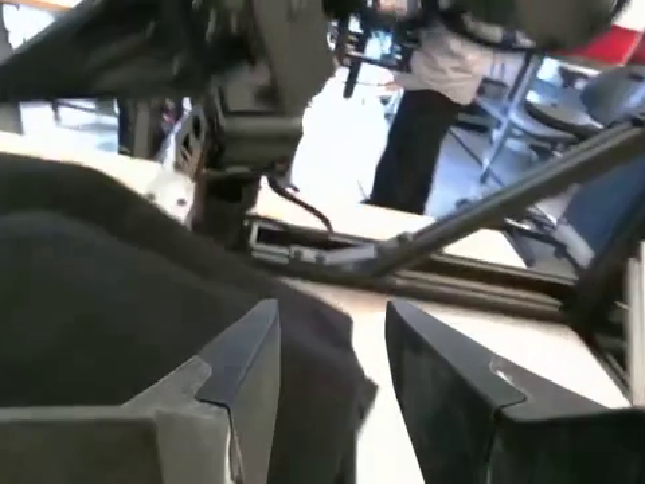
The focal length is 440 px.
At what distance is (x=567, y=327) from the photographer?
45.2cm

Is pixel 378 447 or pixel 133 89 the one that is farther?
pixel 378 447

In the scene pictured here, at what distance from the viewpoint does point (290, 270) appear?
404 millimetres

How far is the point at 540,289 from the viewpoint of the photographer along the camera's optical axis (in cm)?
46.0

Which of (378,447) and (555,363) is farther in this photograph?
(555,363)

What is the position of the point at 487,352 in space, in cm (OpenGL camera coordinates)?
(2.9, -1.9, -7.8)

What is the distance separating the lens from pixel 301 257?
16.13 inches

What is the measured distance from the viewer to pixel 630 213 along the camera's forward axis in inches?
15.31

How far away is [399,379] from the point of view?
0.312ft

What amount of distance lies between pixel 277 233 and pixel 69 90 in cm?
25.4

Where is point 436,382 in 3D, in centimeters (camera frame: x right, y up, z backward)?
(2.0, -2.4, -7.7)

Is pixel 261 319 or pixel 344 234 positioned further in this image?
pixel 344 234

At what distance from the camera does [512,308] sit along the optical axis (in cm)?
44.5

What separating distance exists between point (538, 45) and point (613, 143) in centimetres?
22.8

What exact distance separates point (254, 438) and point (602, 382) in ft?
1.381

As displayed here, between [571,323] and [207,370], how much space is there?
18.42 inches

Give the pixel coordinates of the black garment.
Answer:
[35,296]

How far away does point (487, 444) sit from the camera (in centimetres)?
6.2
